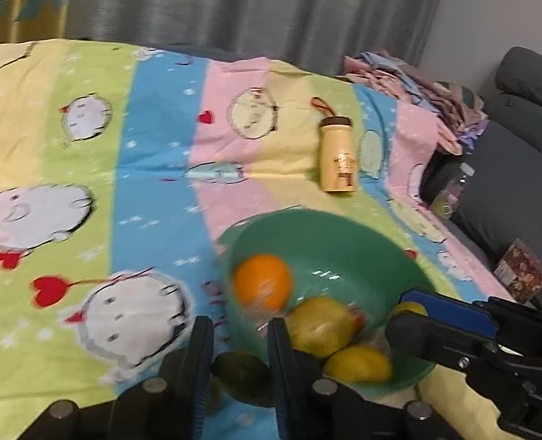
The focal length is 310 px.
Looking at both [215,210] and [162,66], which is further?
[162,66]

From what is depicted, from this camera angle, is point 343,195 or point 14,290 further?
point 343,195

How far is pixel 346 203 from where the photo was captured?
55.9 centimetres

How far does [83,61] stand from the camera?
0.38 m

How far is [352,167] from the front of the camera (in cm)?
54.7

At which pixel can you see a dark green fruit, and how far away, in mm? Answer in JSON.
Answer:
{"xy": [243, 376], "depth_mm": 107}

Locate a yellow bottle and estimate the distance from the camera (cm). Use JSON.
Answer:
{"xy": [338, 155], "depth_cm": 54.4}

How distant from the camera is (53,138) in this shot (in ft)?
1.25

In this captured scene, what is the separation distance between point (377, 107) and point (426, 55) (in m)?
0.91

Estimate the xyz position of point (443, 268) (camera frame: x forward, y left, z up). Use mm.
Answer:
(487, -308, -79)

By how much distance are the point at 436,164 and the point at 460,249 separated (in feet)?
1.11

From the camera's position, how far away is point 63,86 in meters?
0.37

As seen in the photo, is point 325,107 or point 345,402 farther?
point 325,107

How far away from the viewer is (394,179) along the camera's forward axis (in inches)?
28.76

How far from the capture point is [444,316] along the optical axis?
14.0cm

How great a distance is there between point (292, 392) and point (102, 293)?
24.5 cm

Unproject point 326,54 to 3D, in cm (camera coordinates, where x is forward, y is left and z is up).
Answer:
(105.2, -21.9, 63.2)

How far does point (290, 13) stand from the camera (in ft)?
2.88

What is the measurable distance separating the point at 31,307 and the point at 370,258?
352 millimetres
